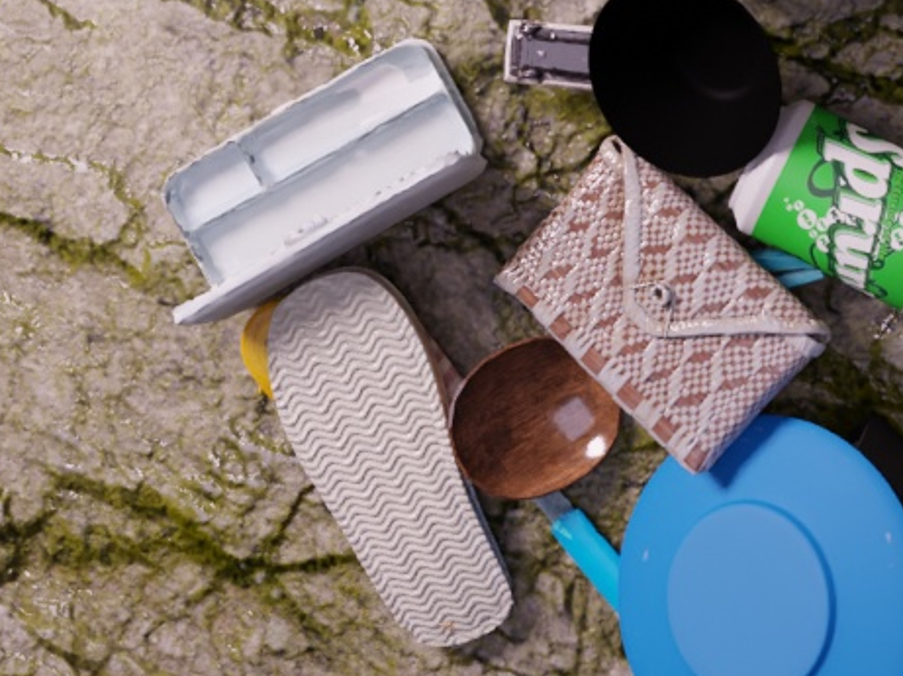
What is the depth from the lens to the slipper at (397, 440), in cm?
115.5
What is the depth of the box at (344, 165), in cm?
111.2
